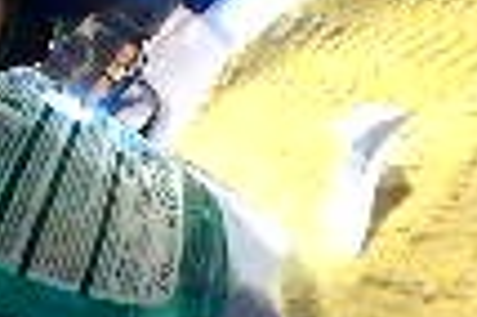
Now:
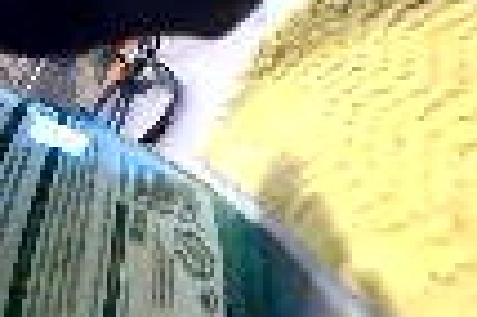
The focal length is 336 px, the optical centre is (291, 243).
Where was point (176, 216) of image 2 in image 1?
[154, 168]
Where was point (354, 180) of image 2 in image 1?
[279, 152]
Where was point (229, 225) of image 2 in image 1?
[191, 181]
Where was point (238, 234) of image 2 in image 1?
[197, 188]
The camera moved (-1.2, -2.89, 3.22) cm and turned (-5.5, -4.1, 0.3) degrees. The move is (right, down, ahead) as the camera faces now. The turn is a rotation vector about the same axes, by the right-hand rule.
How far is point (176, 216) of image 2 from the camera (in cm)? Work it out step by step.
In image 1: (154, 168)
Lens distortion: too large to triangulate
Estimated depth ≈ 7.2 cm
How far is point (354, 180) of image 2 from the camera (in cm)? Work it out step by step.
In image 1: (279, 152)
Lens distortion: small
Corrected for the turn = (279, 152) rotated by (5.5, 4.1, -0.3) degrees = (302, 116)
Parallax in y = 116 - 180 = -64 px
Pixels from centre = 116 - 243 = -127 px
Depth = (focal length × move down - pixels from centre × move ahead) / parallax = (336 × (-2.89) - (-127) × 3.22) / (-64) = (-971.04 - (-408.94)) / (-64) = -562.1 / (-64) = 8.8 cm
